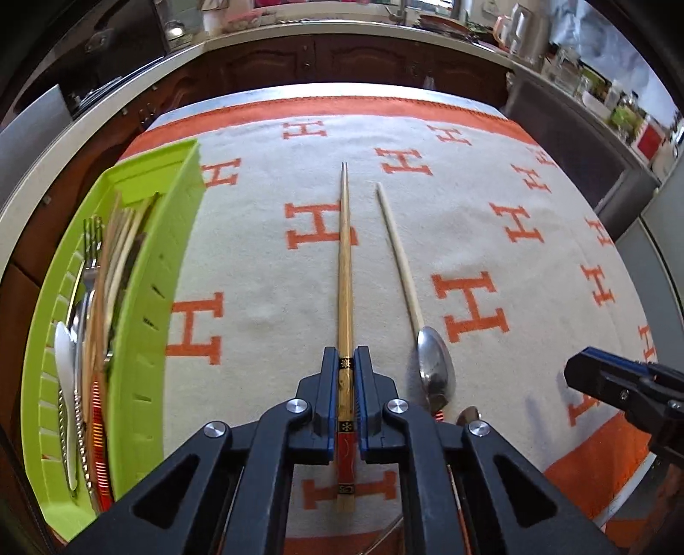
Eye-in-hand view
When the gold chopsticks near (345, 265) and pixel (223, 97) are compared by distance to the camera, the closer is the gold chopsticks near (345, 265).
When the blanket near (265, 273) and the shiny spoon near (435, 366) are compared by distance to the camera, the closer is the shiny spoon.
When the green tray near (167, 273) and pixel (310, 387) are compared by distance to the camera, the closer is pixel (310, 387).
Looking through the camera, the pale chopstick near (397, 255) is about 17cm away.
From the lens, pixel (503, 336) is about 14cm away.
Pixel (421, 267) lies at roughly 16cm from the camera.
